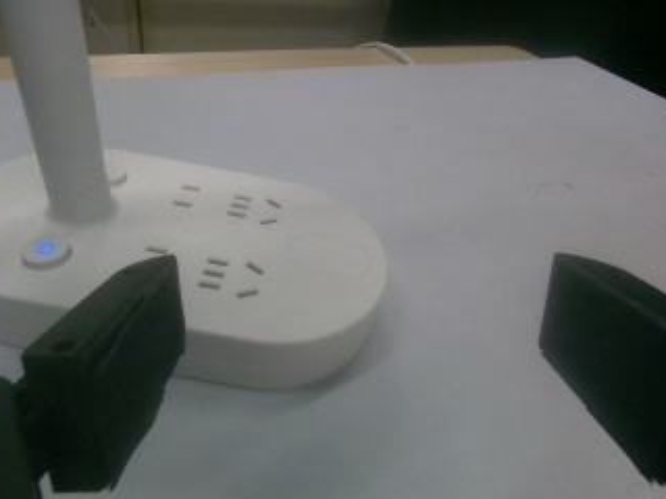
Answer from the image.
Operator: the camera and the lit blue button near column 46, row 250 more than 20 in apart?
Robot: nope
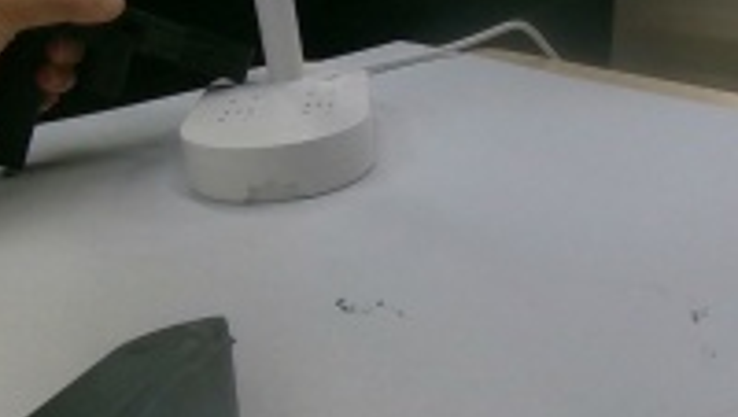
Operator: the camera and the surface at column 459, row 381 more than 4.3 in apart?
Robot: yep
